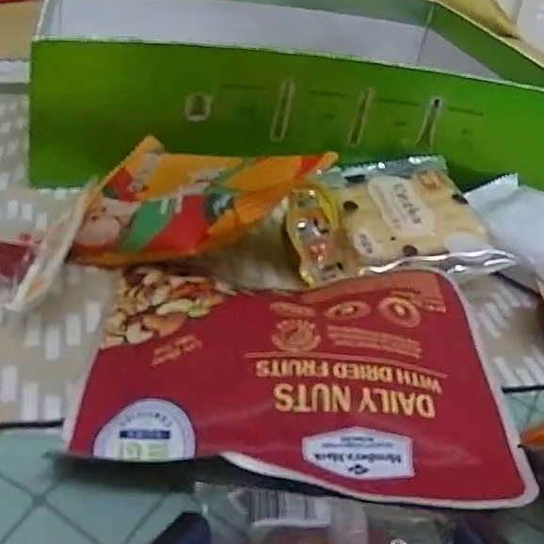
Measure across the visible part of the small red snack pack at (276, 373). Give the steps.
Actual span ~ 12.7 cm
Endpoints: (95, 357), (499, 394)
Span in pixels = sqrt((499 - 95)**2 + (394 - 357)**2) = 406 px
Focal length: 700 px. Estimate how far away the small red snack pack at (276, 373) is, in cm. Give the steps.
Depth = focal length * actual span / span in pixels = 700 * 12.7 / 406 = 21.9 cm
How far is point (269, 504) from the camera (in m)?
0.18
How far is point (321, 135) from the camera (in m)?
0.31
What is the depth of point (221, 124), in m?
0.29
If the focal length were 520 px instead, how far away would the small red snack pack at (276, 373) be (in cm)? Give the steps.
Depth = focal length * actual span / span in pixels = 520 * 12.7 / 406 = 16.3 cm
